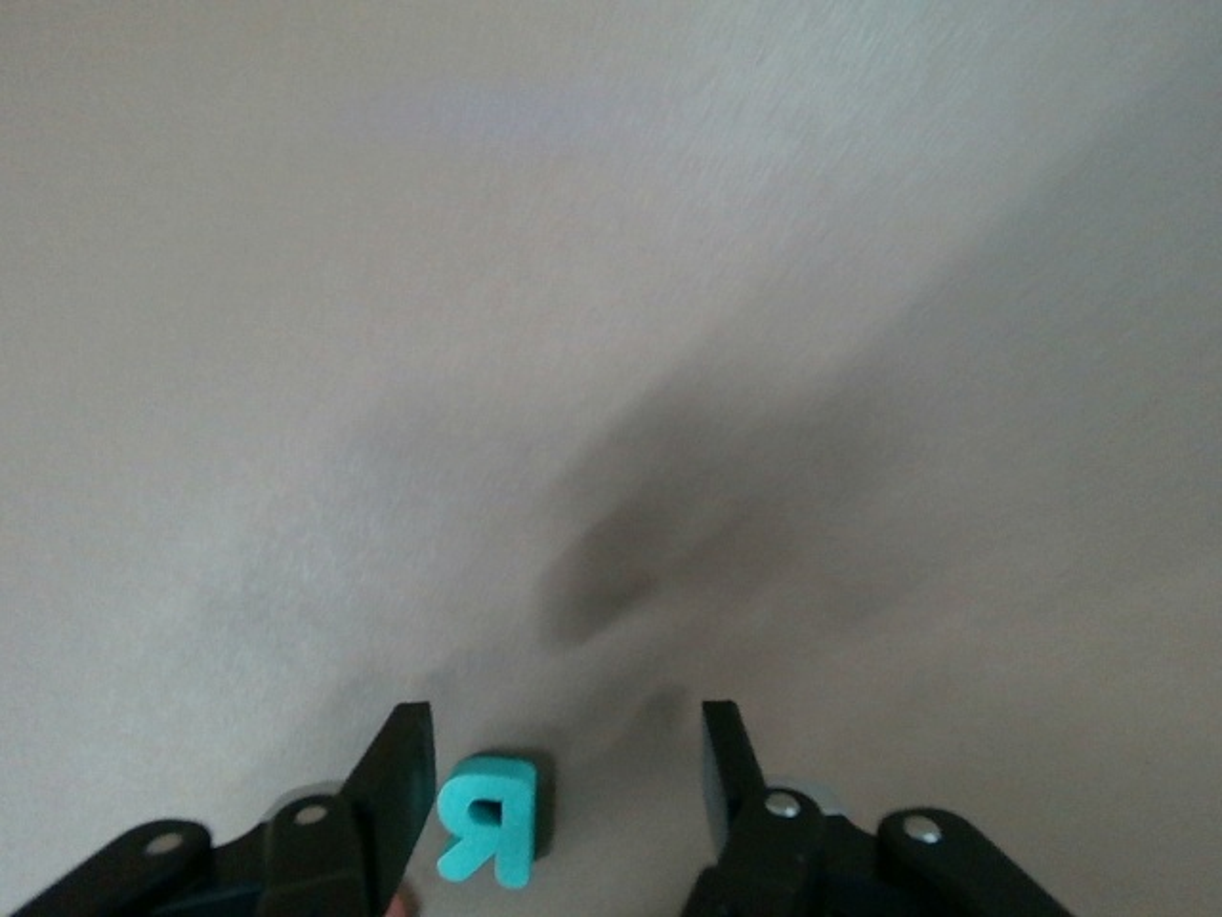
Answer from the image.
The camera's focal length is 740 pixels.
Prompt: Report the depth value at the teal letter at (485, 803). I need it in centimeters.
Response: 20.1 centimeters

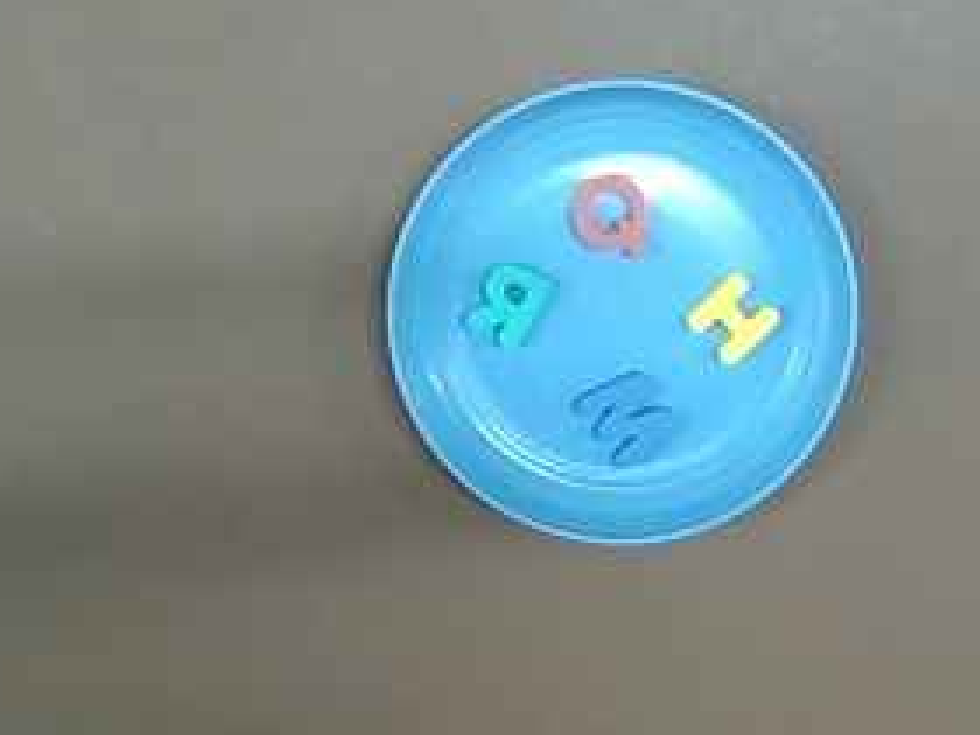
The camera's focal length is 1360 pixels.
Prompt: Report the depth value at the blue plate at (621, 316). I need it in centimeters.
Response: 58.8 centimeters

